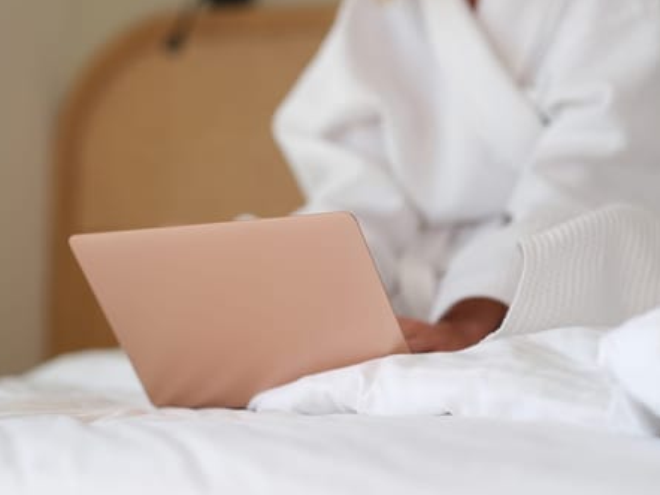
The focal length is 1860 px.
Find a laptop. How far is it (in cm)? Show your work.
Location: (239, 302)
Edge pixels: (99, 302), (388, 305)
Span in pixels = sqrt((388 - 99)^2 + (305 - 302)^2) = 289 px
Real span ≈ 28.5 cm
Distance = focal length * real span / span in pixels = 1860 * 28.5 / 289 = 183.4 cm
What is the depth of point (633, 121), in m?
2.465
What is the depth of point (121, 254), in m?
1.849
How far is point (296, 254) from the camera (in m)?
1.756
